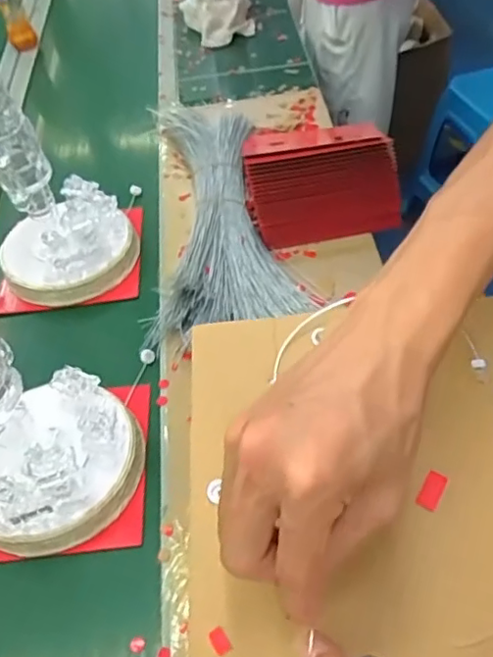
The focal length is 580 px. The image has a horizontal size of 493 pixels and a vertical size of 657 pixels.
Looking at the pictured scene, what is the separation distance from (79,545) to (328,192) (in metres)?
0.593

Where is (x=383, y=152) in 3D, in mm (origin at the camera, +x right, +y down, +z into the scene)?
(205, -262, 865)

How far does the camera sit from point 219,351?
35.1 centimetres

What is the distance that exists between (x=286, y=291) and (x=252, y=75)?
0.712m

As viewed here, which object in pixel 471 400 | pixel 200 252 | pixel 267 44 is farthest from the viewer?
pixel 267 44

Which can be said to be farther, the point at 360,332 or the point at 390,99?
the point at 390,99

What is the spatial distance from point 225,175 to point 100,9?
137.2 centimetres

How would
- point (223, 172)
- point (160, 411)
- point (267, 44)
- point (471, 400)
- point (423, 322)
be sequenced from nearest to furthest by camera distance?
point (423, 322), point (471, 400), point (160, 411), point (223, 172), point (267, 44)

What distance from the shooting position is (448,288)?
0.253m

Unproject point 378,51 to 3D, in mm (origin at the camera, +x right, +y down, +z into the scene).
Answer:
(306, -639, 1351)

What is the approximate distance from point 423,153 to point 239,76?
32.69 inches

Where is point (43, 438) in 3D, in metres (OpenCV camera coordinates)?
(-0.237, 0.130, 0.688)

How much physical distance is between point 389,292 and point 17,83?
1.555m

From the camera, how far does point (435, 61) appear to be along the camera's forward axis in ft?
6.099

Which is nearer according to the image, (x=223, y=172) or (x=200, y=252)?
(x=200, y=252)

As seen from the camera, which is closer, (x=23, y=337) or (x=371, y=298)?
(x=371, y=298)

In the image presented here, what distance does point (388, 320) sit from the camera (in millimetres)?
245

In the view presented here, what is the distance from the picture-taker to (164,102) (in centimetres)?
126.8

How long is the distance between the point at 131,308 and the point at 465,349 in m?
0.651

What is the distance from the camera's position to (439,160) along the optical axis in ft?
6.339

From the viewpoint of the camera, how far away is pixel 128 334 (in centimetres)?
90.9

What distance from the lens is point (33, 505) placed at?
0.608m

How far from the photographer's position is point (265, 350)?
353mm
